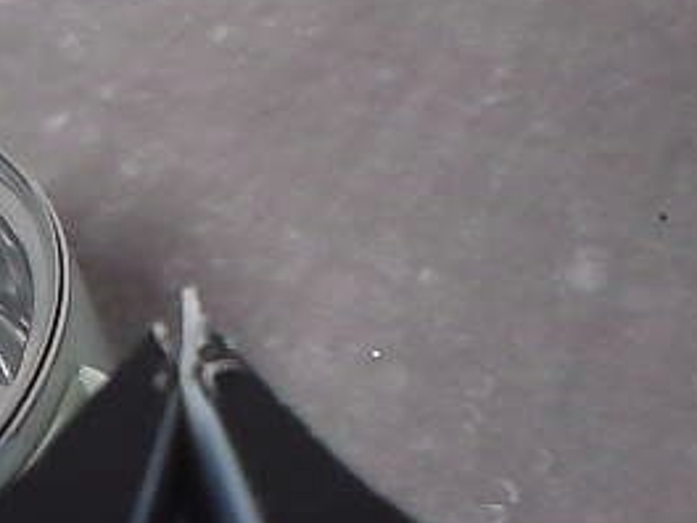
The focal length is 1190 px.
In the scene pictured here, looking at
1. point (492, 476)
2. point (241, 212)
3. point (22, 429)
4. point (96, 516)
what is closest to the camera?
point (96, 516)

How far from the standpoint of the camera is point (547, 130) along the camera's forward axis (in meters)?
0.671

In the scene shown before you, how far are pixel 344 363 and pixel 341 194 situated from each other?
0.367 feet

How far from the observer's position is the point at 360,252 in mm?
618

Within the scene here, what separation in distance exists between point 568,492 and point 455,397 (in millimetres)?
63

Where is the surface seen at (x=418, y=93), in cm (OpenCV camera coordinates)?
(4.1, -9.8, 69.9)

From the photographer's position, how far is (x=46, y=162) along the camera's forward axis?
26.57 inches

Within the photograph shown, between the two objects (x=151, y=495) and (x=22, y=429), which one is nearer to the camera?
(x=151, y=495)

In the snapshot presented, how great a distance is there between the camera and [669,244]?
612mm

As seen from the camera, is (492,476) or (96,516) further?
(492,476)

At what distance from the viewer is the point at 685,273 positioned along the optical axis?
23.56 inches

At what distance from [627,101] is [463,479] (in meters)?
0.260

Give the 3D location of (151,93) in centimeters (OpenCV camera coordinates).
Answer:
(-11.9, -10.2, 71.3)

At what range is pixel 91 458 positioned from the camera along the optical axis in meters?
0.096

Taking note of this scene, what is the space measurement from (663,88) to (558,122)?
64 mm

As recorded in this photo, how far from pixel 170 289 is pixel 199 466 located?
1.652 feet

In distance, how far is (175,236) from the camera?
0.631m

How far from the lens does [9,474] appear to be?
39.9 centimetres

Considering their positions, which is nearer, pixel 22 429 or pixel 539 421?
pixel 22 429

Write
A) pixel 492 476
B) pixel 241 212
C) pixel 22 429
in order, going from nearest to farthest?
pixel 22 429, pixel 492 476, pixel 241 212

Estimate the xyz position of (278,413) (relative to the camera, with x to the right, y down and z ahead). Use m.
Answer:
(-0.006, 0.013, 0.107)

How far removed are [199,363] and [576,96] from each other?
0.594m

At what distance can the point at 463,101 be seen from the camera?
2.267ft
